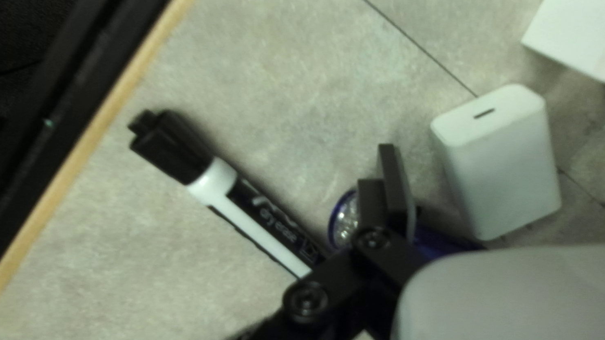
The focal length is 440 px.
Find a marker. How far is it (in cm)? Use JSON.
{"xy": [166, 142], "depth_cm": 14.4}
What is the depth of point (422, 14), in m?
0.16
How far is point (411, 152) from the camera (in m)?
0.18
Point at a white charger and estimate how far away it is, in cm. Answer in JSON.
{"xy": [490, 133], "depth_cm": 15.6}
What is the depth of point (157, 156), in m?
0.14
